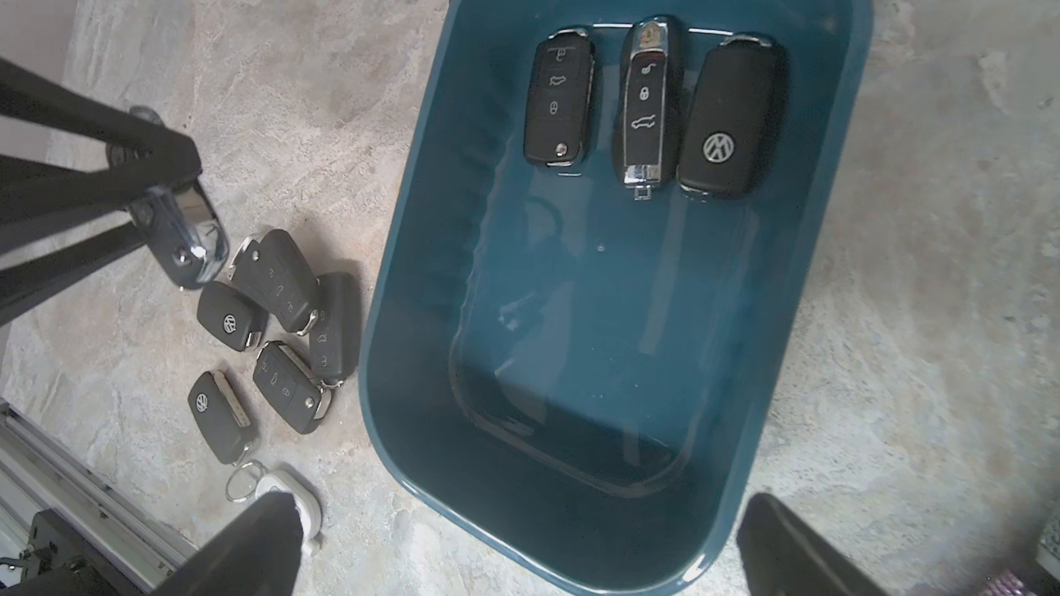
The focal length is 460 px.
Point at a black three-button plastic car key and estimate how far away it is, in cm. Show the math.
Pixel: (272, 275)
Edge pixels: (260, 304), (302, 255)
Apparent size = √((302 - 260)² + (304 - 255)²) = 65 px
True size ≈ 4.3 cm
Distance = focal length · true size / apparent size = 460 · 4.3 / 65 = 30.4 cm
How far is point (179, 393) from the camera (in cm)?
38.8
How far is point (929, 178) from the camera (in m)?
0.19
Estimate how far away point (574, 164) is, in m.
0.24
